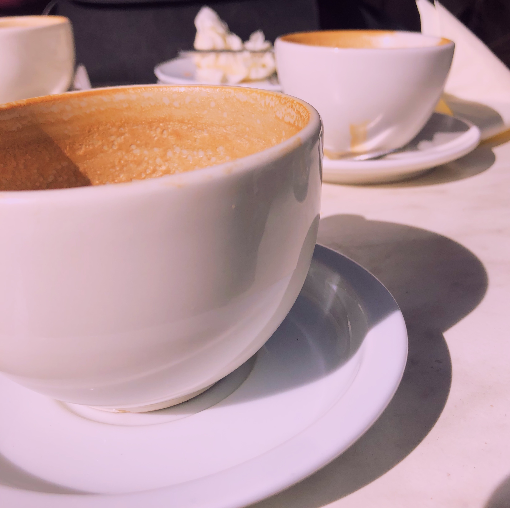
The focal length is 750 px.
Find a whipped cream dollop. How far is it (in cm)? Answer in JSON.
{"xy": [229, 61], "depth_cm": 53.9}
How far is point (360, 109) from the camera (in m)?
0.411
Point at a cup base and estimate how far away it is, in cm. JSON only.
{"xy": [153, 406], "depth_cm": 27.4}
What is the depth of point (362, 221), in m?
0.385
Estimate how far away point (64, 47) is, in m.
0.470
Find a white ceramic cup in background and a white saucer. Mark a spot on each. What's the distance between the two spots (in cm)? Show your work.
White ceramic cup in background: pixel (364, 83), depth ≈ 40.2 cm
White saucer: pixel (414, 157), depth ≈ 41.5 cm
Difference across the image ≈ 4.8 cm
Depth difference = 41.5 − 40.2 = 1.3 cm
Straight-line distance = √(difference across the image² + depth difference²) = √(4.8² + 1.3²) = 5.0 cm
